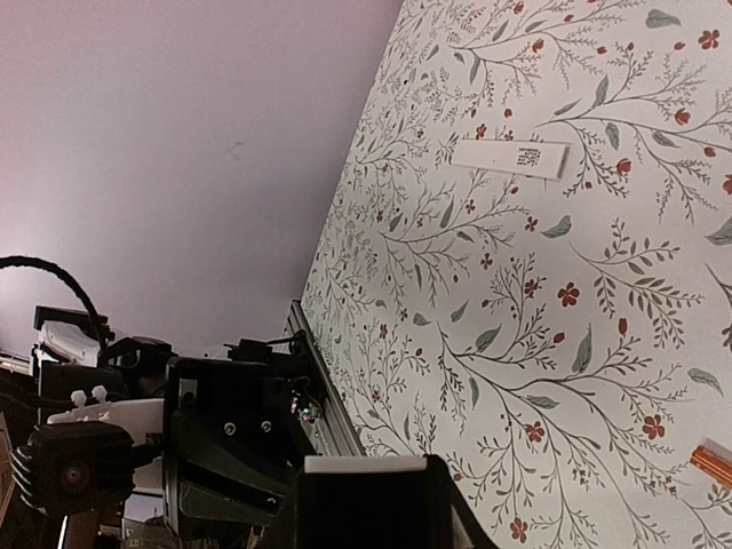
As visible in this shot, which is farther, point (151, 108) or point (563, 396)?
point (151, 108)

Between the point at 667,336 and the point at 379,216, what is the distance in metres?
0.412

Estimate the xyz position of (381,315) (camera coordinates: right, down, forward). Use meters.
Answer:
(0.016, 0.051, 0.470)

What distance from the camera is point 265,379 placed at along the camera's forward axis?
0.199 metres

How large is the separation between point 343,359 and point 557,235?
1.201ft

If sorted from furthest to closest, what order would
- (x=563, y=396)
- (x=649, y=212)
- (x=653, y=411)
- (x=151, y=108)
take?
1. (x=151, y=108)
2. (x=563, y=396)
3. (x=649, y=212)
4. (x=653, y=411)

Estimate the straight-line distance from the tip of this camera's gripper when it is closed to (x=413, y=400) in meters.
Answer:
0.294

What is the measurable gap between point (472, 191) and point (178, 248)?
599mm

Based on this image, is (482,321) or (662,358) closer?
(662,358)

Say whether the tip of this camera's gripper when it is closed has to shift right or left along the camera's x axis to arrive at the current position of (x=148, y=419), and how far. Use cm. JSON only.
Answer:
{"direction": "left", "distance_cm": 11.5}

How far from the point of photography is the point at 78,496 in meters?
0.110

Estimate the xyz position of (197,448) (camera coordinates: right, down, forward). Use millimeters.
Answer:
(-76, 78, 150)

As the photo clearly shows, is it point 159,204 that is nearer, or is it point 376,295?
point 376,295

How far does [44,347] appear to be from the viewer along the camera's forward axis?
34.7 centimetres

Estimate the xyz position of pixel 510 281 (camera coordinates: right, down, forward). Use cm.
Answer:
(11.1, 0.7, 29.1)

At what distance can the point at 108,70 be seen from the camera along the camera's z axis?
1.802ft

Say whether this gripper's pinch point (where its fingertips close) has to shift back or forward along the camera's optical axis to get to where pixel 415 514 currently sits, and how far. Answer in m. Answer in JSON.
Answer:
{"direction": "back", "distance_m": 0.027}

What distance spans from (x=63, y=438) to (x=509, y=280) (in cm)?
29.8

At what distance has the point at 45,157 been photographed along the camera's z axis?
55.5 centimetres

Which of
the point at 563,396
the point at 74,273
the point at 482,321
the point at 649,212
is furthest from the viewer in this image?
the point at 74,273

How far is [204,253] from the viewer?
73.8 cm

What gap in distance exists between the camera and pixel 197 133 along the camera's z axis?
654 mm

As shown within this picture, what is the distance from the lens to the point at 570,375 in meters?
0.222

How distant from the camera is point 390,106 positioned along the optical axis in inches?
22.81

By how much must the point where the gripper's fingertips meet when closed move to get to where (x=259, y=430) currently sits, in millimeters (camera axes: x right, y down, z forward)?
(-55, 26, 85)

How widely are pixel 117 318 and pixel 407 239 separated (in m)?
0.655

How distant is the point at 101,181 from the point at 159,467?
0.666 m
